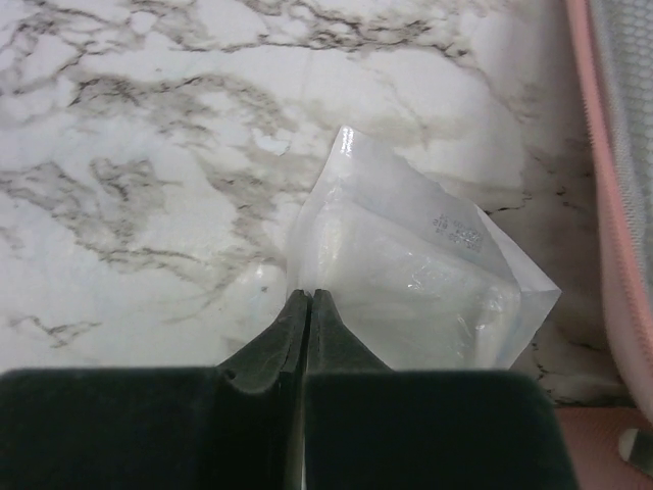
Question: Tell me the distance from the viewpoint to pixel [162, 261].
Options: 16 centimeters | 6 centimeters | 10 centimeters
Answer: 16 centimeters

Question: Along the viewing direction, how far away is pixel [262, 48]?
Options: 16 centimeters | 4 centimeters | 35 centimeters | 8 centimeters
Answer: 16 centimeters

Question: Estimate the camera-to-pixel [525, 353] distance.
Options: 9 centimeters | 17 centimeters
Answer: 17 centimeters

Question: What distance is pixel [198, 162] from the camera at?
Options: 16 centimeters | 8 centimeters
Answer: 16 centimeters

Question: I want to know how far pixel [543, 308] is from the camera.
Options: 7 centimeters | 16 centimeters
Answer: 16 centimeters

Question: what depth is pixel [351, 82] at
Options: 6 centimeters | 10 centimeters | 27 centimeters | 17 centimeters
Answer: 17 centimeters

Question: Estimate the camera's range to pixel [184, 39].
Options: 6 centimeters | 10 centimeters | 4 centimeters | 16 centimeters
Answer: 16 centimeters

